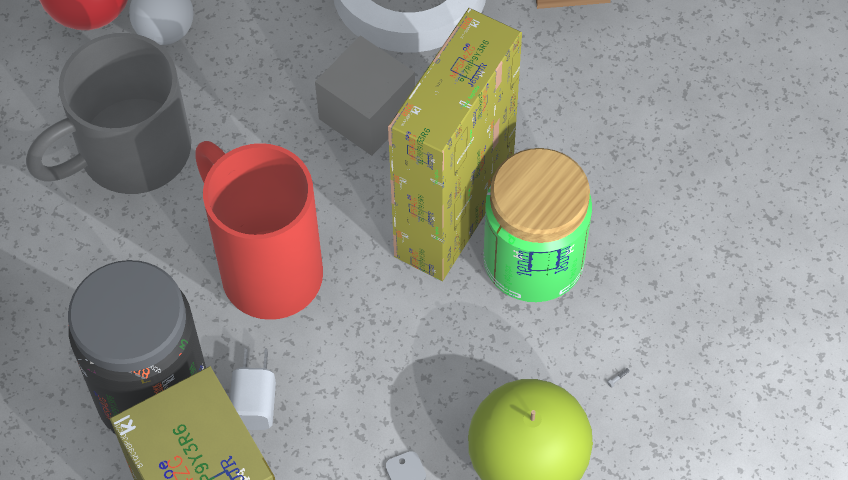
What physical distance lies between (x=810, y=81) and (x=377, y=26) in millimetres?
299

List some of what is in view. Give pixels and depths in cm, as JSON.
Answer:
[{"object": "jar", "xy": [131, 335], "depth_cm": 108.1}, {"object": "cube", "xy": [363, 94], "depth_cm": 124.5}]

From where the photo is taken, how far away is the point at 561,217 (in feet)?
3.757

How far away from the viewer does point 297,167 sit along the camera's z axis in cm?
115.4

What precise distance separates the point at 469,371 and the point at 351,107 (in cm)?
19.0

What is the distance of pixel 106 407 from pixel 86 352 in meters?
0.070

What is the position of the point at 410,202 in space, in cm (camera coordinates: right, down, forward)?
(-0.8, -2.3, 116.1)

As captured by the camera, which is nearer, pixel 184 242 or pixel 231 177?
pixel 231 177

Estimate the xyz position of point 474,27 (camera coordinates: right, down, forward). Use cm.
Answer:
(3.0, -12.6, 112.7)

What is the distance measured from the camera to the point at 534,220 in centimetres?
114.4

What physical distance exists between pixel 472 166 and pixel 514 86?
56 mm

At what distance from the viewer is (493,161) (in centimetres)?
120.8

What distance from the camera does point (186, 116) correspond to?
126.7 cm

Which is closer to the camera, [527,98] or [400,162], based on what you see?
[400,162]

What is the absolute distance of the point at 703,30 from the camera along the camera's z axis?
132.3 centimetres

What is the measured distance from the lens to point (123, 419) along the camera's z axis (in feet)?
3.558

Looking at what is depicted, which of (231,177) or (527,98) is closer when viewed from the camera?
(231,177)

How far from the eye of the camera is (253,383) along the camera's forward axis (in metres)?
1.170
